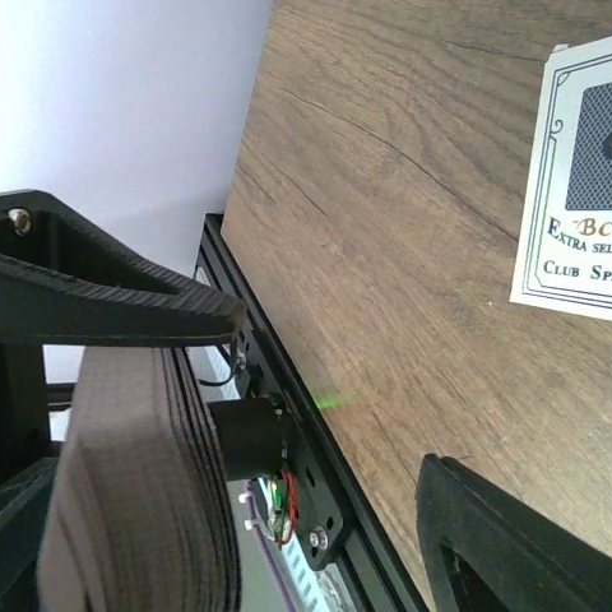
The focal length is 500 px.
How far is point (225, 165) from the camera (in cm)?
57.3
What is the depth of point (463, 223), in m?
0.238
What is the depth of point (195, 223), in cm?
61.1
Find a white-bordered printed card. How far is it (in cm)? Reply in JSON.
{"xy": [582, 260], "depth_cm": 16.5}
